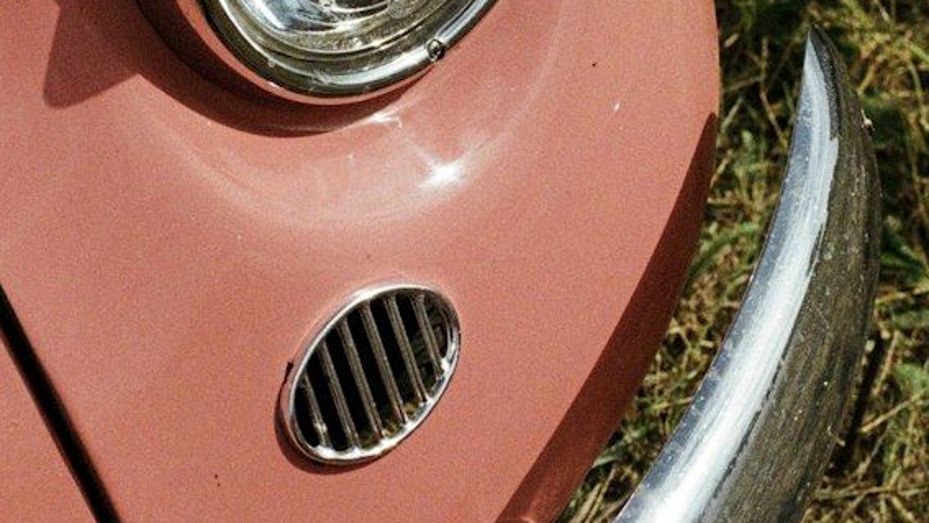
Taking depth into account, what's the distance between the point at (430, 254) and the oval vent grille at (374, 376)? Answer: 4.8 centimetres
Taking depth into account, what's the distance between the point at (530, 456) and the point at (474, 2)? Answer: 16.6 centimetres
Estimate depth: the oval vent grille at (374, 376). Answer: 125.4 centimetres
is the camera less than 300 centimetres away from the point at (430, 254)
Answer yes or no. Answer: Yes
